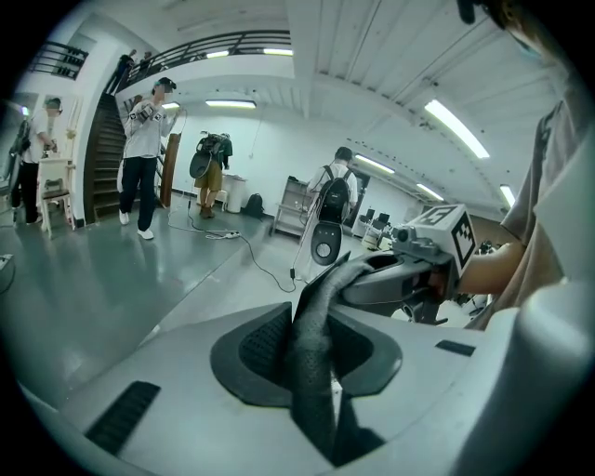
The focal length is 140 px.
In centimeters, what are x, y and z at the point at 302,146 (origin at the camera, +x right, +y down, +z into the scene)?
(6.3, -199.9, 278.8)

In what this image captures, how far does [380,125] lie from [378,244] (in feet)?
8.62

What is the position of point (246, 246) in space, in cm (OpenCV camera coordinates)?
(-66.7, 12.8, 170.2)

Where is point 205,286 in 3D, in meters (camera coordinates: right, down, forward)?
(-0.707, 0.379, 0.910)

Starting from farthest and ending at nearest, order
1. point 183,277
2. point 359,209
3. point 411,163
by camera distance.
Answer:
point 359,209 → point 411,163 → point 183,277

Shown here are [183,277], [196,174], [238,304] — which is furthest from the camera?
[196,174]

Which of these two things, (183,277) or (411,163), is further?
(411,163)

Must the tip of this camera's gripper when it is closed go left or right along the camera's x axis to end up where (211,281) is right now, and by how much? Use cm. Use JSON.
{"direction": "left", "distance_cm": 71.7}

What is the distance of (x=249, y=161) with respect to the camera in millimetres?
2885

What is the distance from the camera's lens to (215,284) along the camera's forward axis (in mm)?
1059

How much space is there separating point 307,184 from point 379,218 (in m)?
2.79

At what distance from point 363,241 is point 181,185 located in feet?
19.78

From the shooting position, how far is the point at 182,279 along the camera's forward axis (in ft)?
2.63

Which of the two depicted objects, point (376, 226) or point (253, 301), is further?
point (376, 226)

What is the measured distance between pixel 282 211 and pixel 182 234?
2085 mm

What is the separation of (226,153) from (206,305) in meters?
2.13

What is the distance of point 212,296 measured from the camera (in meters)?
1.03

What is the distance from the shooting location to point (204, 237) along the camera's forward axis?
4.769 ft

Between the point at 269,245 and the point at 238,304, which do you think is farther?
the point at 269,245

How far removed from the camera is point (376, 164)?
3234mm

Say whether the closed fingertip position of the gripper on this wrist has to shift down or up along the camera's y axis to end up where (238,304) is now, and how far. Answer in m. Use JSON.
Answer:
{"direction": "down", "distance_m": 0.562}

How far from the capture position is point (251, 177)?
9.776ft

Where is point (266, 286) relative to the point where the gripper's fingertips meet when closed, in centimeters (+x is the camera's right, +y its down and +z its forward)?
(-38.2, 50.9, 138.6)

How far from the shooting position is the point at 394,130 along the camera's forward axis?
2.11 m

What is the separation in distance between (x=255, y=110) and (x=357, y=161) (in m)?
3.46

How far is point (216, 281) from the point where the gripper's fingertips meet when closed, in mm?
1242

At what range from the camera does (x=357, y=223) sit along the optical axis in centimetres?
574.8
